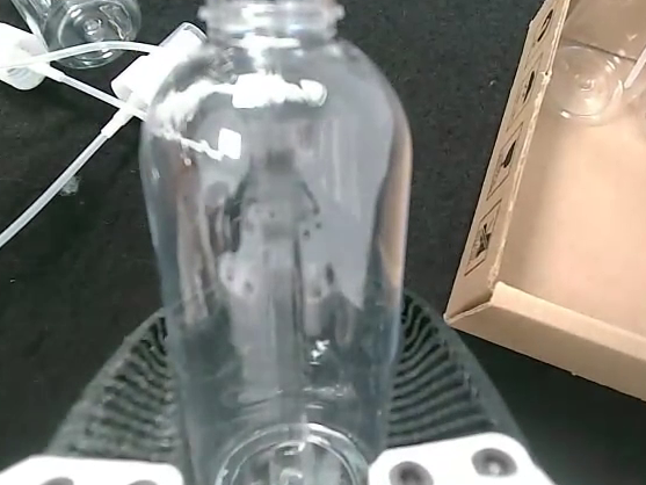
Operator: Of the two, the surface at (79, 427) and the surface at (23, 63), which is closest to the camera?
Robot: The surface at (79, 427).
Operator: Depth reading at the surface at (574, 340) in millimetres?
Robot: 171 mm.
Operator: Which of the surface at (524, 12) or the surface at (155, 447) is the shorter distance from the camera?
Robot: The surface at (155, 447).
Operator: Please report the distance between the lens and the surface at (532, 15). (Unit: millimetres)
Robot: 236 mm.
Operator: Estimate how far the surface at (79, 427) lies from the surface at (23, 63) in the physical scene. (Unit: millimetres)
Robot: 168 mm.
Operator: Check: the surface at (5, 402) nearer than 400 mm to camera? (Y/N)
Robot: Y.
